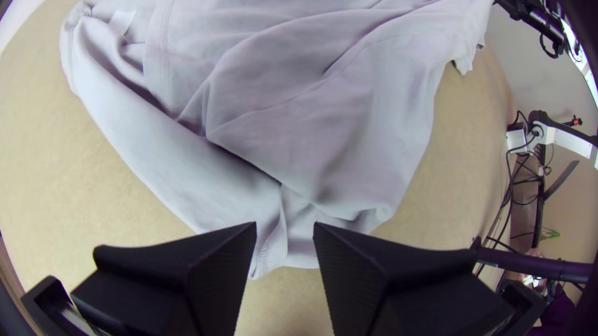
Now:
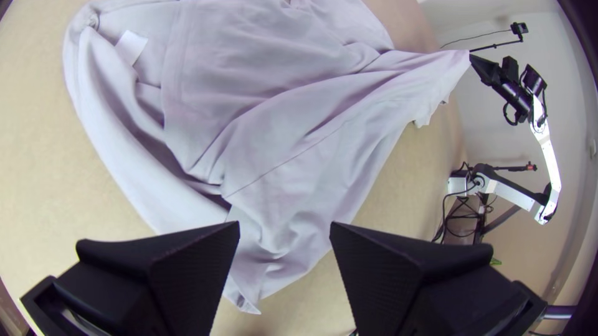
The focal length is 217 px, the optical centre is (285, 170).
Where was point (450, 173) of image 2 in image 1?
[506, 128]
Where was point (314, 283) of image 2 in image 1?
hidden
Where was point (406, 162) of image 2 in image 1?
[460, 108]
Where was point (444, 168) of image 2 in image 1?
[500, 122]
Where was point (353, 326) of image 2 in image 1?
hidden
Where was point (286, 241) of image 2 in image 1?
[320, 206]
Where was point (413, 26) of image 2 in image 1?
out of view
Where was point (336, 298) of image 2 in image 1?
hidden
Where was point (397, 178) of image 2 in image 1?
[454, 125]
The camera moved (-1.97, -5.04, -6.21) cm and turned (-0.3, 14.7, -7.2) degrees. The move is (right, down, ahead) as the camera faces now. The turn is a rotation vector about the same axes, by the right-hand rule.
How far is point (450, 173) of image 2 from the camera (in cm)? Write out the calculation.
Same point in image 1: (506, 128)
Lens distortion: too large to triangulate
Estimated depth ≈ 50.3 cm
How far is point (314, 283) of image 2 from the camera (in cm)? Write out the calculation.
Same point in image 1: hidden, so can't triangulate
Estimated depth ≈ 24.7 cm
